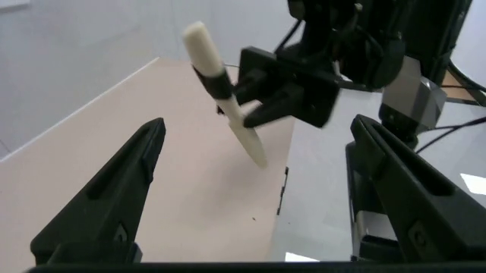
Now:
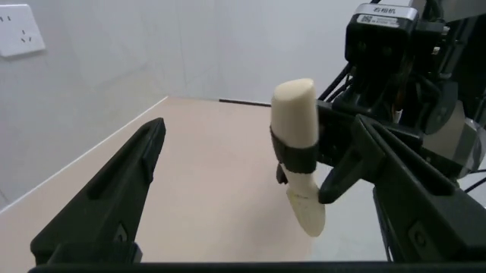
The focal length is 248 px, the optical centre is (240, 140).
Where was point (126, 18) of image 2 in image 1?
out of view
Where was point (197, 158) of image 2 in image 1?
[186, 116]
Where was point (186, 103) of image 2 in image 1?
[177, 65]
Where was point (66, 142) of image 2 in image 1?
[60, 99]
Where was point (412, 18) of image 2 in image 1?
out of view
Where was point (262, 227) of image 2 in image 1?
[240, 176]
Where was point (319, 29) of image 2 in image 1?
out of view
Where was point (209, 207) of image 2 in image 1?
[194, 159]
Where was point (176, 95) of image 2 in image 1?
[168, 56]
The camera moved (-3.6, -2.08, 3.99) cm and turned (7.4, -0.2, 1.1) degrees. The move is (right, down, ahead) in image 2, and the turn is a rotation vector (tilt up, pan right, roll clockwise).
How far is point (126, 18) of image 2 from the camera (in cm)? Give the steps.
In image 1: out of view, so can't triangulate
Depth ~ 72.1 cm
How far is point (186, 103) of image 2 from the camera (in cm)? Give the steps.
In image 1: (177, 65)
Lens distortion: small
Without the rotation = (177, 65) rotated by (-7.4, 0.2, -1.1) degrees = (179, 100)
Shift in x = 179 - 186 = -7 px, too small to triangulate
Depth ~ 93.3 cm
